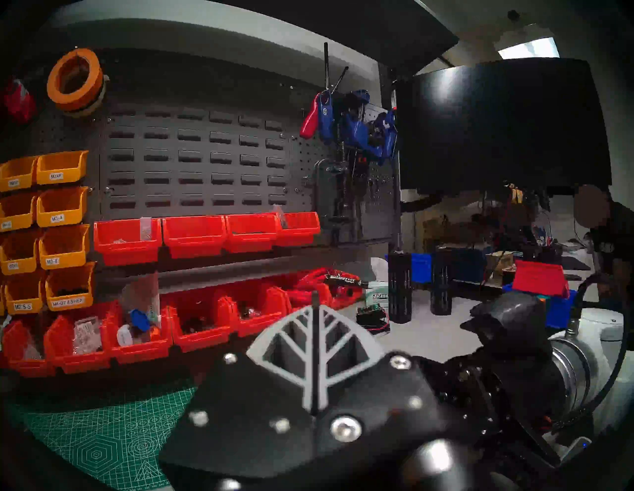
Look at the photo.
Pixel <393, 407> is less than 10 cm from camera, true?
yes
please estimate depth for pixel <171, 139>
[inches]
Around 19.7 in.
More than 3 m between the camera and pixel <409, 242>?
no
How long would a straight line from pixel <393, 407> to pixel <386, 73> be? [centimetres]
~116.3 cm
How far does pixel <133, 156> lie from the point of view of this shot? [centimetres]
Somewhere near 45.9 cm.
